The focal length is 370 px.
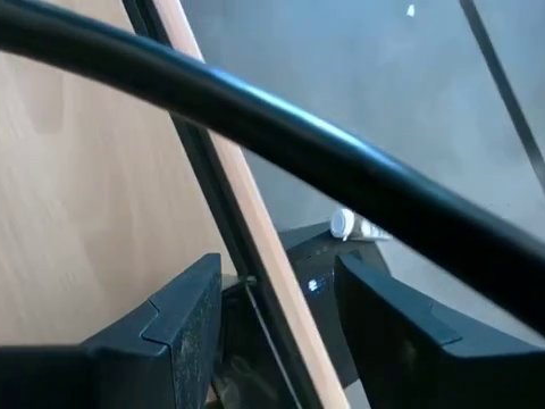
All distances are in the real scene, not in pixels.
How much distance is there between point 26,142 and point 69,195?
36 millimetres

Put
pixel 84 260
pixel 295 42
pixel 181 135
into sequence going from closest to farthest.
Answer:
pixel 84 260 → pixel 181 135 → pixel 295 42

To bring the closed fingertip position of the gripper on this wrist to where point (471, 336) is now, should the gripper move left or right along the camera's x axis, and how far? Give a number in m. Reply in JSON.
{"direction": "right", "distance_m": 0.031}

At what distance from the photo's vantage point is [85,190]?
0.192m

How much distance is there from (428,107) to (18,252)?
4.717ft

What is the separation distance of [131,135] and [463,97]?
4.980ft

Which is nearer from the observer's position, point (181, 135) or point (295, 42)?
point (181, 135)

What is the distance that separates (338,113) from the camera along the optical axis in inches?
49.23

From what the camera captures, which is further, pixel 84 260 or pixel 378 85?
pixel 378 85

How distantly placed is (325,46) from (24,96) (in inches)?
47.98

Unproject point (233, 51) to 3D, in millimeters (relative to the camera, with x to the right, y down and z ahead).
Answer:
(-125, -479, 1148)

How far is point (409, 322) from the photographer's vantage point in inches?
2.67

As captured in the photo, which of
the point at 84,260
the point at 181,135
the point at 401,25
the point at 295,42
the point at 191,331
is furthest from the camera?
the point at 401,25

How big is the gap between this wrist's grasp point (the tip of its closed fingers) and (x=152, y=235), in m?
0.114

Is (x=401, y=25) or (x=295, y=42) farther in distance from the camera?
(x=401, y=25)

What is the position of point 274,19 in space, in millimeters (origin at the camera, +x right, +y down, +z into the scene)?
(3, -605, 1209)

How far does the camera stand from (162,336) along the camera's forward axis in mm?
59

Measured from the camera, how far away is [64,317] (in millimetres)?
179

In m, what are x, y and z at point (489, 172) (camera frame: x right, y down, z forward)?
(0.807, -0.120, 1.434)

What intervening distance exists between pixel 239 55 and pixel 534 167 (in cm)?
123.0

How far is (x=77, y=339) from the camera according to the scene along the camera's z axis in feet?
0.590

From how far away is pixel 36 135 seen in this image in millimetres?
188

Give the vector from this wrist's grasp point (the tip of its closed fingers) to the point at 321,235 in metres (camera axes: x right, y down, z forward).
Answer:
(0.079, 0.033, 0.513)

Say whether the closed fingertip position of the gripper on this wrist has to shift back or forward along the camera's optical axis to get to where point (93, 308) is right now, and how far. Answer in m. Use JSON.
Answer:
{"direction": "forward", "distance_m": 0.075}

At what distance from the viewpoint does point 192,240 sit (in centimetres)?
20.8

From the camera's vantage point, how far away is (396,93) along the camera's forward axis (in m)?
1.341

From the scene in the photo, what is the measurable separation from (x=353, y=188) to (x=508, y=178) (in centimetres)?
166.8
